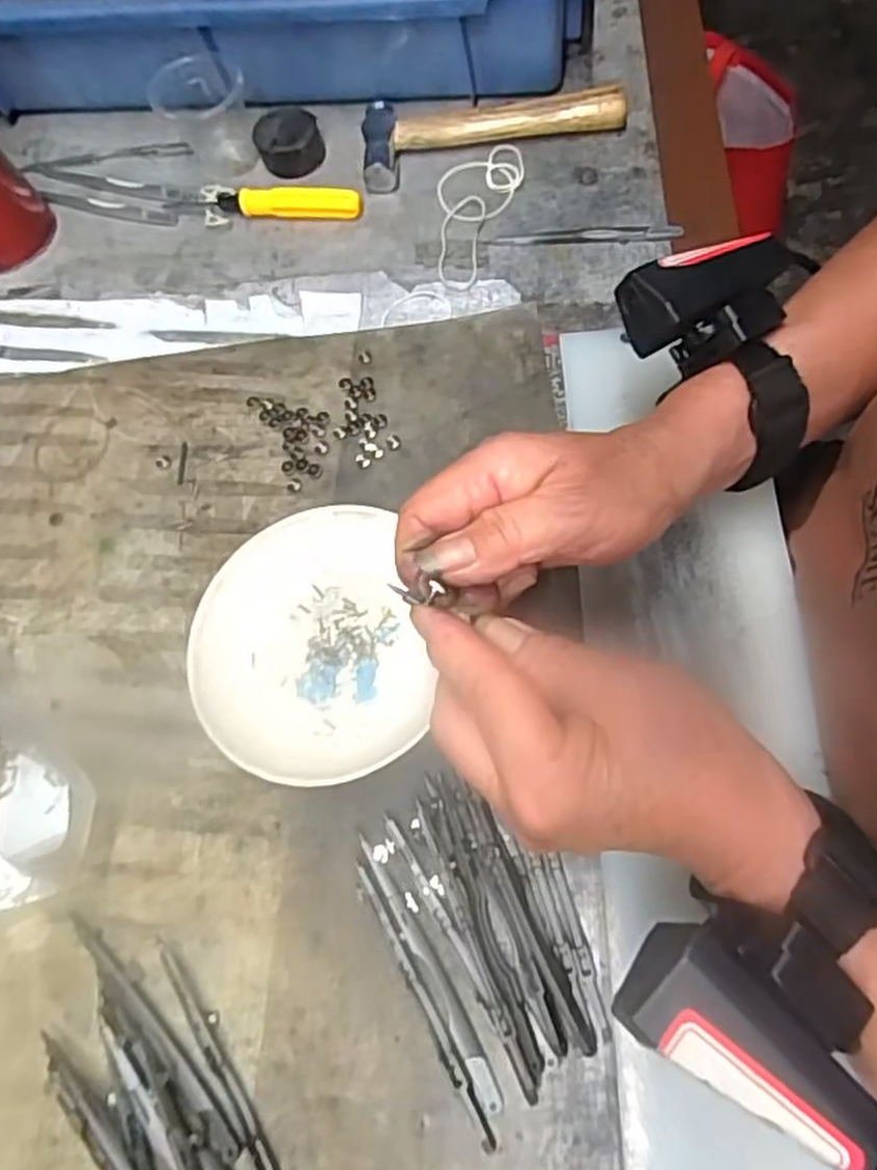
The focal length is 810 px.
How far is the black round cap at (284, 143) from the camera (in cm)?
48.6
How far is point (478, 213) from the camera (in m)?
0.463
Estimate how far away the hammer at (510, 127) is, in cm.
48.5
